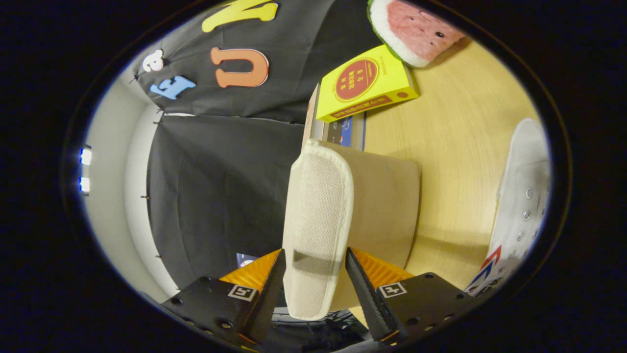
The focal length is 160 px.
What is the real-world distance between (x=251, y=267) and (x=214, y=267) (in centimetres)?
124.1

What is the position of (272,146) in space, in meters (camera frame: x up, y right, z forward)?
(0.233, -0.273, 0.904)

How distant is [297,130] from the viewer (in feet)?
3.06

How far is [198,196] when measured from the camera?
808mm

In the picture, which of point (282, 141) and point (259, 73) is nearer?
point (259, 73)

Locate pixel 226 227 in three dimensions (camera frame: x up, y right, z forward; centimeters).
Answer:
(-34.8, -58.9, 84.9)

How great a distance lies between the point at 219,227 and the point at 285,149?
728 millimetres

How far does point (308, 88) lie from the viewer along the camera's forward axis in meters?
0.60

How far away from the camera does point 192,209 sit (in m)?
0.79

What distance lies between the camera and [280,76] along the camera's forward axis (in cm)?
52.2

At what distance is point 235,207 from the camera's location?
34.04 inches

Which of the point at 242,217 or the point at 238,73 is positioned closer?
the point at 238,73

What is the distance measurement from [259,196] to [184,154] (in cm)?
66.4

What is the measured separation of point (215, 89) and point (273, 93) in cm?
36.2

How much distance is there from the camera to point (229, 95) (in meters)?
0.65

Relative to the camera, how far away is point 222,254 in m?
0.83

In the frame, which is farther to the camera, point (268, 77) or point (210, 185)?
point (210, 185)
